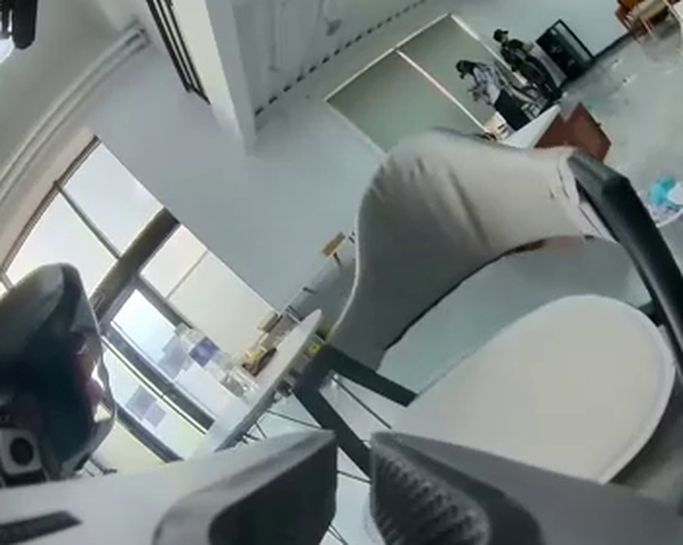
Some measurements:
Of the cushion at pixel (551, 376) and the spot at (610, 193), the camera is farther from the cushion at pixel (551, 376).
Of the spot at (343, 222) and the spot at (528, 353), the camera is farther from the spot at (343, 222).
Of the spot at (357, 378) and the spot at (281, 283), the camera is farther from the spot at (281, 283).
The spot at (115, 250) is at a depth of 3.25 meters.
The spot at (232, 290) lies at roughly 3.45 meters from the camera.
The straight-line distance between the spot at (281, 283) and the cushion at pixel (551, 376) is 3.11 meters.
